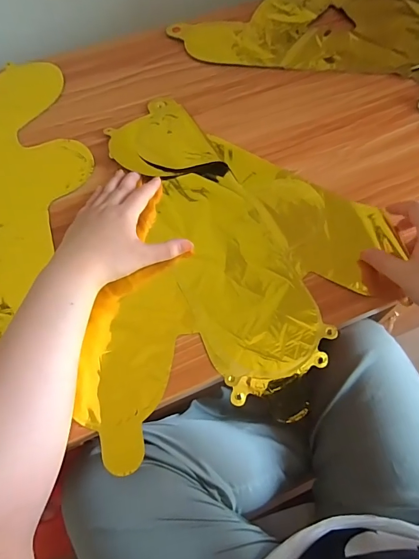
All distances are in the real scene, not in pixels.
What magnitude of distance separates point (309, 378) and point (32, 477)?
0.418m

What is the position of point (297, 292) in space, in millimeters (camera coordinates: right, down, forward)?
(94, 14, 389)

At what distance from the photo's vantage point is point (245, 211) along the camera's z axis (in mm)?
440

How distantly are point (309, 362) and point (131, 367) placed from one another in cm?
17.6

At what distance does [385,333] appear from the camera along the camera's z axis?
55.5 centimetres

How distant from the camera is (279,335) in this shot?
0.370 metres

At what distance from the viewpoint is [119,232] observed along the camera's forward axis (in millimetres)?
394

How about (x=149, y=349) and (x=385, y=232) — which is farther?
(x=385, y=232)

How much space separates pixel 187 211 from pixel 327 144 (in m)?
0.204

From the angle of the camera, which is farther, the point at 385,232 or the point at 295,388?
the point at 295,388

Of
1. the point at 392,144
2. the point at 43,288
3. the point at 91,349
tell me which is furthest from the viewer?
the point at 392,144

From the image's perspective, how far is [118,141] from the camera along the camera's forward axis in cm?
48.9

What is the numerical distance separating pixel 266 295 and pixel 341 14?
1.669ft

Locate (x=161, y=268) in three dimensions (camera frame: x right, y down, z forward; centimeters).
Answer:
(-5.4, -1.2, 41.8)

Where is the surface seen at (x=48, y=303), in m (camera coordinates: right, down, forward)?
(-0.147, 0.022, 0.341)

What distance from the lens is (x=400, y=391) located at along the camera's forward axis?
49.5 cm

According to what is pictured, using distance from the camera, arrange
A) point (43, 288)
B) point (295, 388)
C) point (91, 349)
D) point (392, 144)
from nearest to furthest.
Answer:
point (43, 288), point (91, 349), point (392, 144), point (295, 388)

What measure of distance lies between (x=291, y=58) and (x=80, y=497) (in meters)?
0.655

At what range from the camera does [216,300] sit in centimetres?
38.9

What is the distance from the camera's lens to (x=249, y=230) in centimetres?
42.7

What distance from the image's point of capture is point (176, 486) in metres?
0.457

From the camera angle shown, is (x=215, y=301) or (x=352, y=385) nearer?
(x=215, y=301)

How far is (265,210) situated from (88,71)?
36.1 cm
